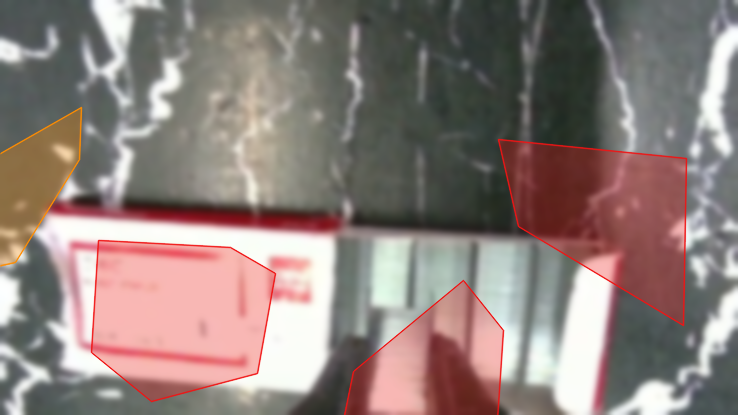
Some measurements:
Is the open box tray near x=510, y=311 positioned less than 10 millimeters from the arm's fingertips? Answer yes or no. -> no
